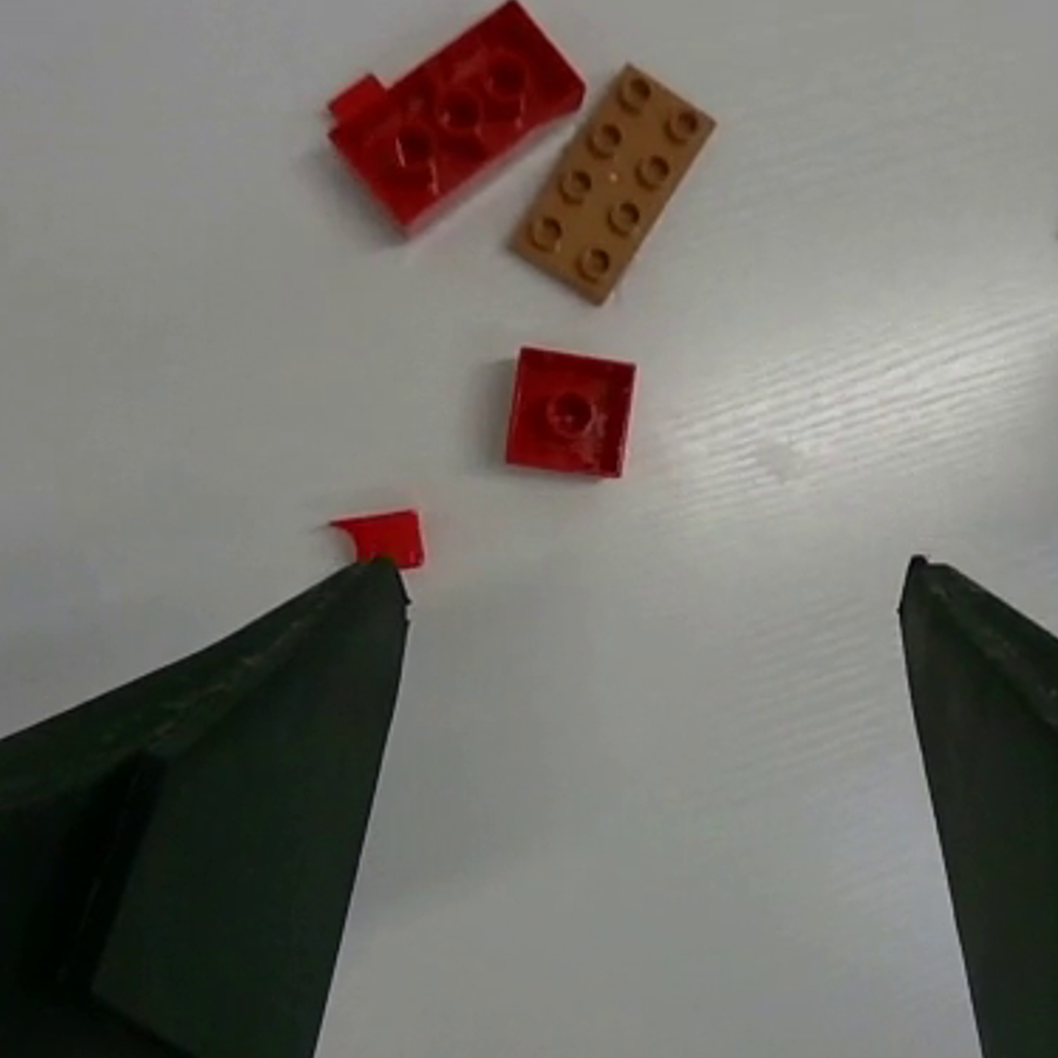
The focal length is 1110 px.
1. How much is the width of the orange-brown lego? Use mm.
33
2. Planning a pinch grasp on the red lego brick at (425, 137): how wide is it? Use mm.
34
3. If I'm looking through this camera, how far away is the orange-brown lego? Use mm.
320
4. Tell me how long the red lego brick at (425, 137) is, end to end. Use mm.
63
5. How far from the camera would you say the red lego brick at (425, 137) is? Use mm.
301
